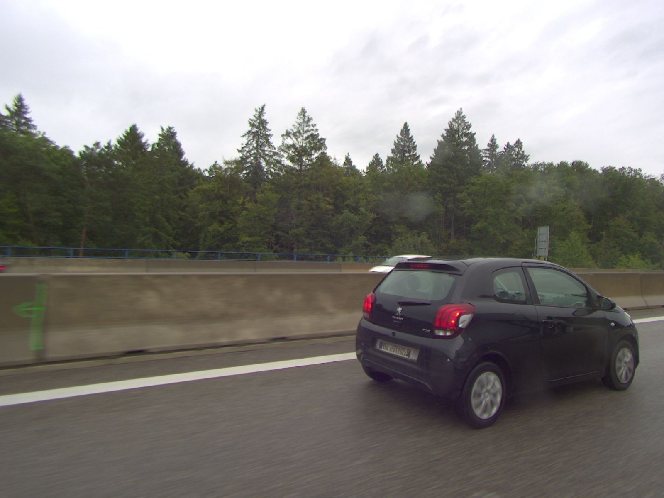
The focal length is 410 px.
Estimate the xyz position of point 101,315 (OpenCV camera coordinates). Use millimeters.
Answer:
(-2945, 822, 5249)

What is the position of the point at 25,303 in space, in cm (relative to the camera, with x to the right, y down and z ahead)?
(-364, 62, 487)

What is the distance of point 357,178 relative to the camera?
56436 millimetres

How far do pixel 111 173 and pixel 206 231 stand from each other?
1646 cm

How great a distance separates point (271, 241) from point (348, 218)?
37.9 ft

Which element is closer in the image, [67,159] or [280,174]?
[67,159]

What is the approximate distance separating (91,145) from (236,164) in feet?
68.6

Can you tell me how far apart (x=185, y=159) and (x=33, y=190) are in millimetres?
40116

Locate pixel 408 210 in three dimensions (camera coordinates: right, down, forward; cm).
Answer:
(1359, -663, 7260)

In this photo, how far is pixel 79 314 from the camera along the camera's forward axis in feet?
16.8

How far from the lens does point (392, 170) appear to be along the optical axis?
68.0 meters

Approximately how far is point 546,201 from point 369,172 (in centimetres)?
3496

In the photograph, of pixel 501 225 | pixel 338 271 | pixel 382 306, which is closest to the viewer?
pixel 382 306

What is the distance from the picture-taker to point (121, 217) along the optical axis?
147ft

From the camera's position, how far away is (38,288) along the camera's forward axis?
16.1ft

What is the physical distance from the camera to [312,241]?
6040cm

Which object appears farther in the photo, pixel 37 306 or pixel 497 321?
pixel 37 306

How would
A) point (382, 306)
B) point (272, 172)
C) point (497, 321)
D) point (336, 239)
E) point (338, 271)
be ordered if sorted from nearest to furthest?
point (382, 306), point (497, 321), point (338, 271), point (336, 239), point (272, 172)

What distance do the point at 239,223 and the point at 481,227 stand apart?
40.5m

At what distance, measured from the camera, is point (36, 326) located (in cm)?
487

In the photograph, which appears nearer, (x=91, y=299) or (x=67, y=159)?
(x=91, y=299)

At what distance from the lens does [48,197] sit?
3484cm

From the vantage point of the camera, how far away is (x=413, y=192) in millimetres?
70231
